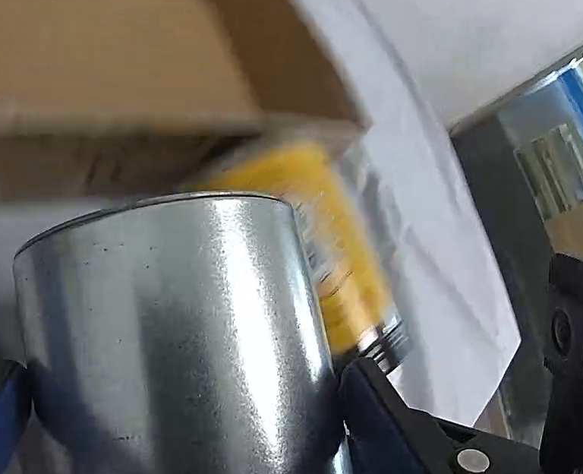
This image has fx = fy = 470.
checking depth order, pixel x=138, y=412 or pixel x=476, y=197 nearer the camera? Pixel x=138, y=412.
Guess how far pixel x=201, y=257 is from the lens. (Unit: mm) About 100 mm.
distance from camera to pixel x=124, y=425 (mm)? About 91 mm.
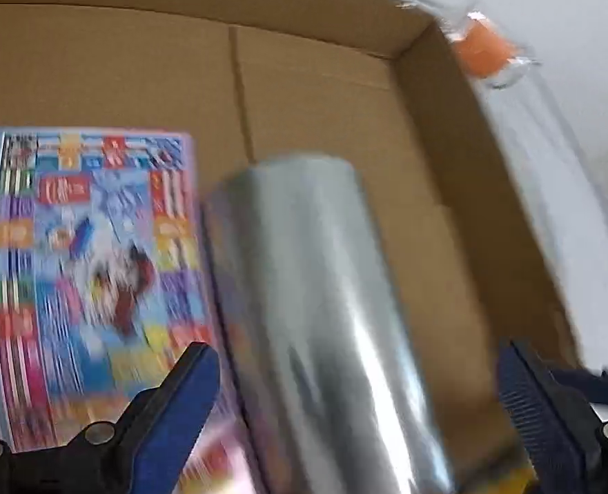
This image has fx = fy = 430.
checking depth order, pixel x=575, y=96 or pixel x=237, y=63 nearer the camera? Pixel x=237, y=63.
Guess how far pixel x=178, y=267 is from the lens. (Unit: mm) About 205 mm.
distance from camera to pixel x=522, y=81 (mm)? About 618 mm.
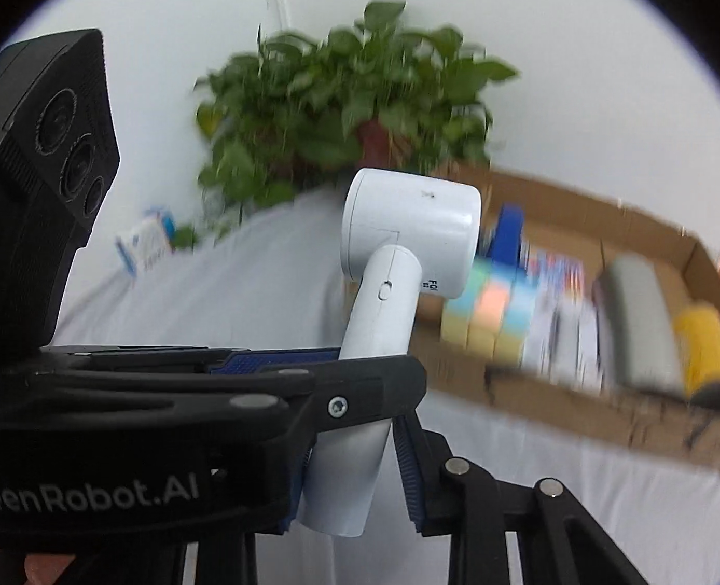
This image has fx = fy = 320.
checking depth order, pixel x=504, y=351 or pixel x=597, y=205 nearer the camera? Pixel x=504, y=351.
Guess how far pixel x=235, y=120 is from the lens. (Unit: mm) About 519 mm.
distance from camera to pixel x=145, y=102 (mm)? About 409 mm.
